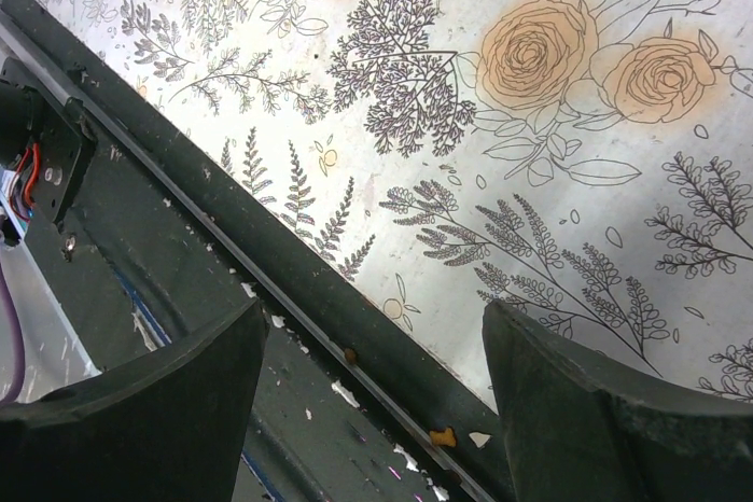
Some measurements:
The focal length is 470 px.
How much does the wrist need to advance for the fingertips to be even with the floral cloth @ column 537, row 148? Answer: Roughly 0.045 meters ahead of the tips.
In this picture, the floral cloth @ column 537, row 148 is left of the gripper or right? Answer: I'm going with right.
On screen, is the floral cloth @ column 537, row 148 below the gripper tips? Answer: No.
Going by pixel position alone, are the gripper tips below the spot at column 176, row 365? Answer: No.
